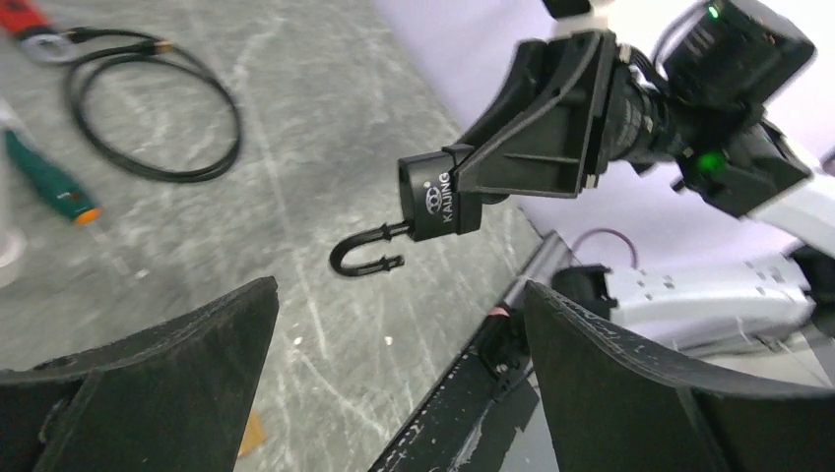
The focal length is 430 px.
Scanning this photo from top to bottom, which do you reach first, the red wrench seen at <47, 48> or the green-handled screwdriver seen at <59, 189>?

the red wrench

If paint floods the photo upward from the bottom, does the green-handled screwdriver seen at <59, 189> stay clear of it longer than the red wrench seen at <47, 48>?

no

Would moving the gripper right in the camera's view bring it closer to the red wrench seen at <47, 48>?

no

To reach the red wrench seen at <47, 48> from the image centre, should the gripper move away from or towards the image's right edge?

away from

